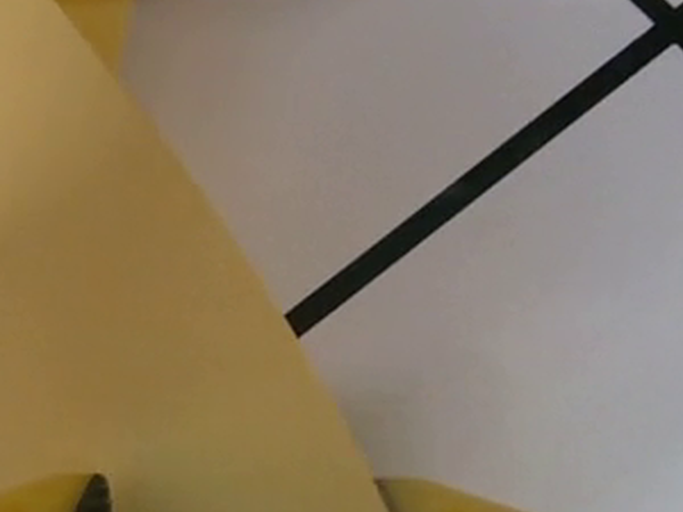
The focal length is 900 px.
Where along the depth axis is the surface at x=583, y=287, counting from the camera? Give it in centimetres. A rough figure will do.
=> 13 cm
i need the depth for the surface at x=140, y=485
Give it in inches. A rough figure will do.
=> 4 in
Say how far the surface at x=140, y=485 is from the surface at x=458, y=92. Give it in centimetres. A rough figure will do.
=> 8 cm
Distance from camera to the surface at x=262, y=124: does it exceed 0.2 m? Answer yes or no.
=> No
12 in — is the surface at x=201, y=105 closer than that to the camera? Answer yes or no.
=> Yes
